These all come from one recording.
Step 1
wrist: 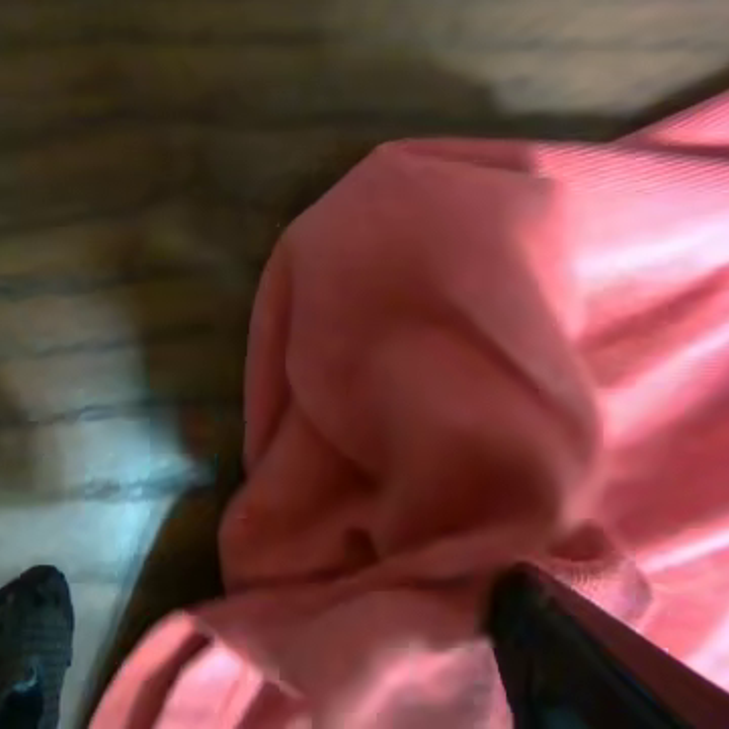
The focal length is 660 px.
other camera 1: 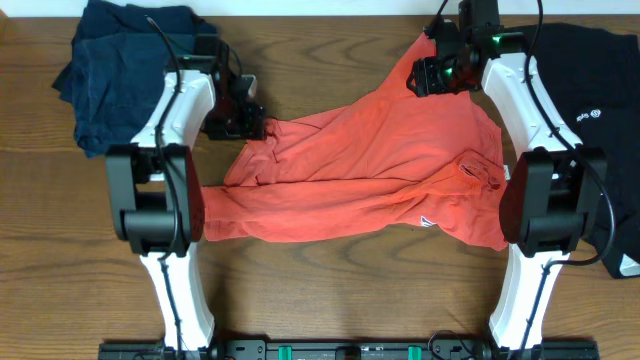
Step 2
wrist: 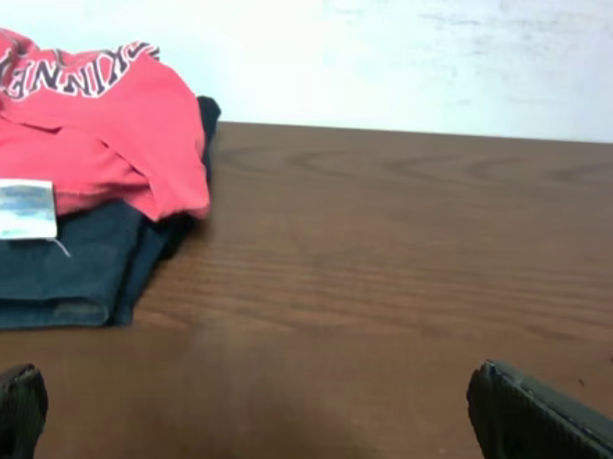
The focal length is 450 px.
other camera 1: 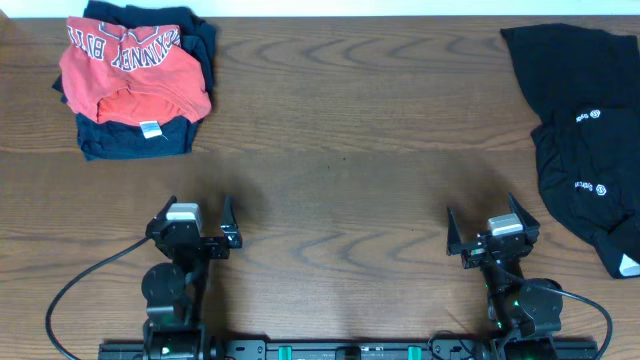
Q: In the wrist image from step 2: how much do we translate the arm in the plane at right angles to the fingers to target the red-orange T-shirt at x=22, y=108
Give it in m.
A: left 0.170, then up 0.007
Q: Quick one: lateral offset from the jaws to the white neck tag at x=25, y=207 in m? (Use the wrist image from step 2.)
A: left 0.138
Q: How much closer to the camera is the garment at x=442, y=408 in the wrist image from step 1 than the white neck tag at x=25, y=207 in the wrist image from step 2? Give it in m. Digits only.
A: 0.168
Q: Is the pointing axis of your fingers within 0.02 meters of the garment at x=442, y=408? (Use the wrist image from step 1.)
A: No.
